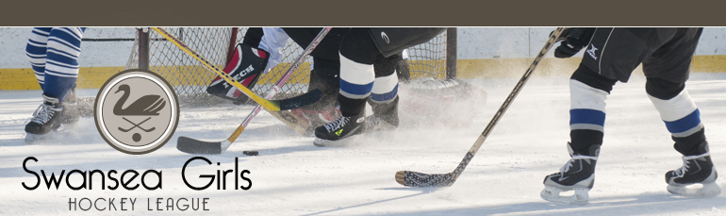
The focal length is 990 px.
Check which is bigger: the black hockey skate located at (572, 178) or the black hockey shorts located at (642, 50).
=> black hockey shorts
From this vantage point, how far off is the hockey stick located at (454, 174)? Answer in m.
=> 4.84
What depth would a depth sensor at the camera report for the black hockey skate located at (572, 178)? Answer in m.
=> 4.59
